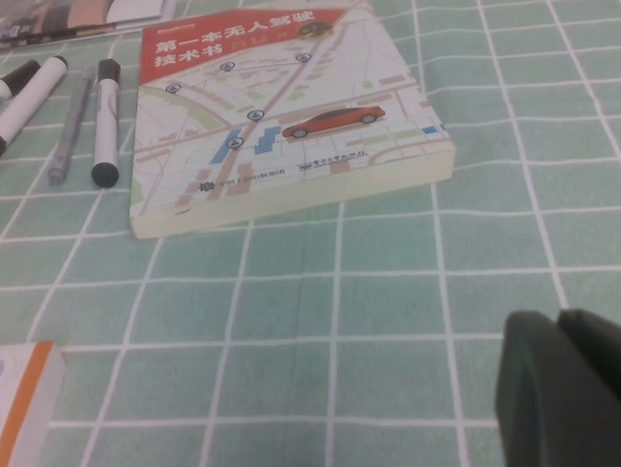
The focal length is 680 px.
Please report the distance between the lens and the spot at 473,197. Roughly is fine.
35 centimeters.
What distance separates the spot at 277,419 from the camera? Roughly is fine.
26 centimeters.
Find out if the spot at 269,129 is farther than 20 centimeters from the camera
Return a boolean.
True
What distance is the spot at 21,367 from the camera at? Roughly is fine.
28 centimeters.
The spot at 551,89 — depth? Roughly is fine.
42 centimeters.
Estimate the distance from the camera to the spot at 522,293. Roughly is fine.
30 centimeters.
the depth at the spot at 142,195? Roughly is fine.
36 centimeters.
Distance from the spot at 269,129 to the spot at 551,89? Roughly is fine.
17 centimeters.
